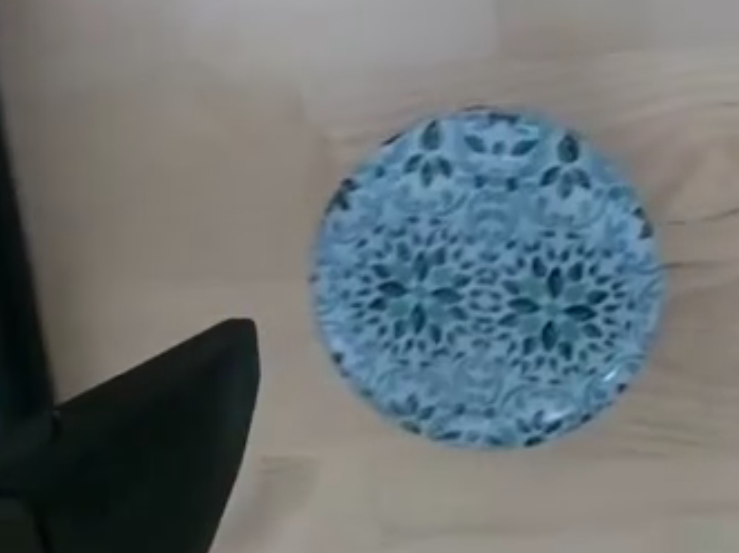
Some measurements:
I'm about to grab the blue-patterned round tin located at [483, 277]. How wide is it, in centimeters? Roughly is fine.
6 cm
